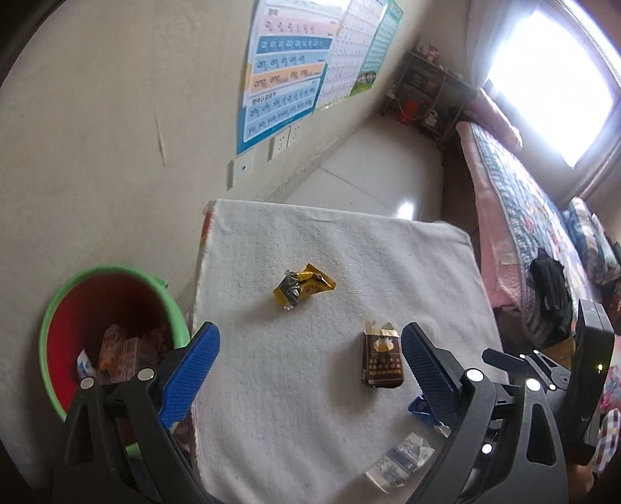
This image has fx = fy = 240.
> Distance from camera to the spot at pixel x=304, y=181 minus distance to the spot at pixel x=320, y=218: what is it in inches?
It's 27.5 inches farther away.
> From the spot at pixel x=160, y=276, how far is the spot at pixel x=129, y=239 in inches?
Straight line: 6.4 inches.
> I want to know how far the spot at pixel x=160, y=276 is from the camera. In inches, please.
That's 18.5 inches.
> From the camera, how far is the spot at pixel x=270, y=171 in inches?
28.7 inches from the camera.
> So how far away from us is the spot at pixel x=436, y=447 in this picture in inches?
Its depth is about 9.3 inches.
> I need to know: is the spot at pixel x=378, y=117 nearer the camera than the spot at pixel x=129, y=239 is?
No.
